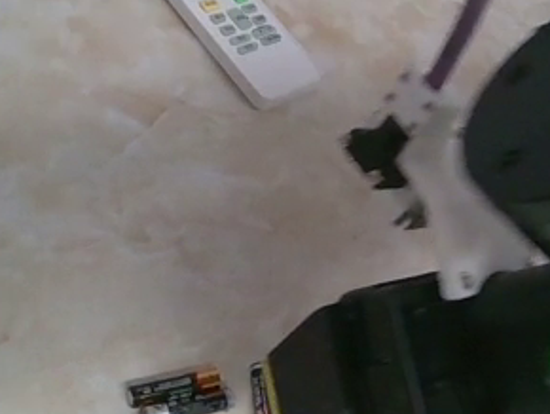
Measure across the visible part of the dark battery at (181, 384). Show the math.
Physical size ≈ 4.4 cm
Opposite edges: (128, 396), (221, 376)
Size in pixels = √((221 - 128)² + (396 - 376)²) = 95 px
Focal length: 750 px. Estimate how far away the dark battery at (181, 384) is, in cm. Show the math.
Depth = focal length · physical size / size in pixels = 750 · 4.4 / 95 = 34.7 cm
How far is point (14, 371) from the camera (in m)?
0.33
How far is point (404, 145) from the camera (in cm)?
25.4
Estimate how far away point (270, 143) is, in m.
0.46
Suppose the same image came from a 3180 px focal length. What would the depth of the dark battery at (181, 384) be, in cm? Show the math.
Depth = focal length · physical size / size in pixels = 3180 · 4.4 / 95 = 147.3 cm
